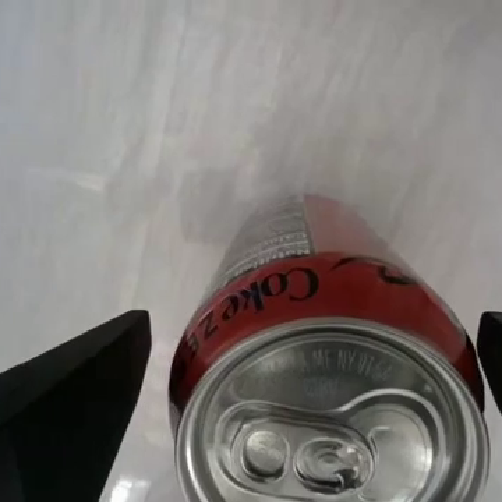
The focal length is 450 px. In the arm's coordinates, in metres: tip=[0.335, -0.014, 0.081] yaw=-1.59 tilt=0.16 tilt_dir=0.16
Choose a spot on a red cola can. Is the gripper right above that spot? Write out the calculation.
Red cola can: pixel (329, 377)
Where the gripper would land: (298, 334)
Gap right in the picture ≈ 0.005 m
Gap up in the picture ≈ 0.003 m
Picture right, in the arm's axes = (cos(yaw), sin(yaw)) = (cos(-1.59), sin(-1.59)) = (-0.019, -1.000)
Picture up, in the arm's axes = (-sin(yaw), cos(yaw)) = (1.000, -0.019)
Move = gap right · picture right + gap up · picture up = 0.005 · (-0.019, -1.000) + 0.003 · (1.000, -0.019) = (0.003, -0.005) m
Goal = tip + move = (0.335, -0.014) + (0.003, -0.005) = (0.338, -0.019) m
Length of the move = √(0.003² + (-0.005)²) = 0.006 m
Lined up (within 0.02 m)? 0.006 < 0.02, so yes
